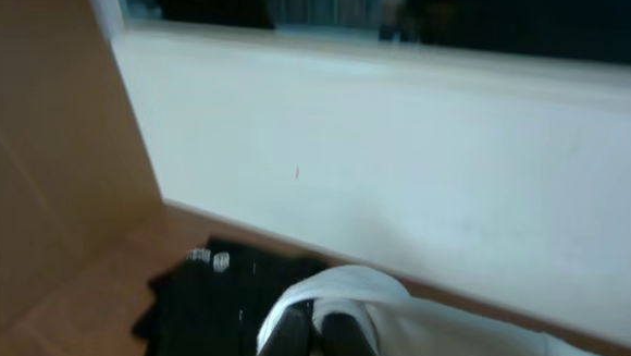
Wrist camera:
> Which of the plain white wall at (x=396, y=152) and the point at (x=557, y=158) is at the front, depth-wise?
the point at (x=557, y=158)
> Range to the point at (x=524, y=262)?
52.3 cm
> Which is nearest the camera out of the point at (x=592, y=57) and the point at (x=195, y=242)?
the point at (x=592, y=57)
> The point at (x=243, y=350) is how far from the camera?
44.7 cm
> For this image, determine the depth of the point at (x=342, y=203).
60.3 cm
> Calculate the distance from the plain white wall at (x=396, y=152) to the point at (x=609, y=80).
25.0 cm
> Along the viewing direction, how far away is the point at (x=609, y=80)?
39.1 cm
